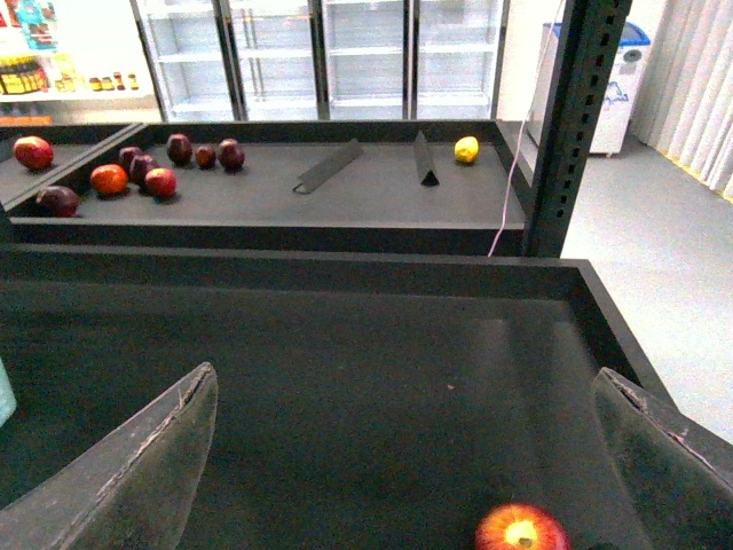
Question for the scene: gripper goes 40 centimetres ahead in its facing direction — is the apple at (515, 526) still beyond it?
No.
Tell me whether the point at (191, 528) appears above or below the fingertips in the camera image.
Below.
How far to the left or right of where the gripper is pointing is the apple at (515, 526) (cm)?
12.6 centimetres to the right.
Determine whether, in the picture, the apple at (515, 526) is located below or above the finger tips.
Below.
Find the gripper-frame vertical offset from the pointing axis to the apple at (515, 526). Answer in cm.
32.6 centimetres down.
